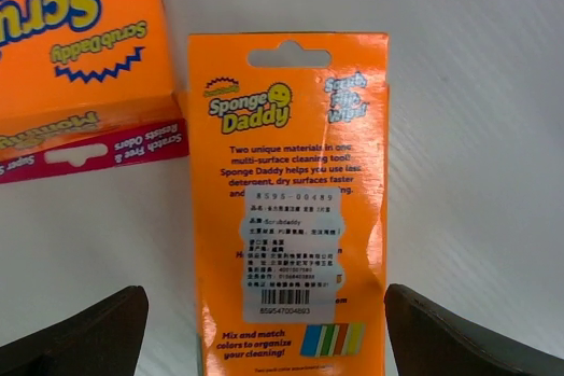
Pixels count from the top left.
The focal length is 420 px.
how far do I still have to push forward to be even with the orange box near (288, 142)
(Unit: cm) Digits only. 3.8
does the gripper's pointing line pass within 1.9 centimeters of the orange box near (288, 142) no
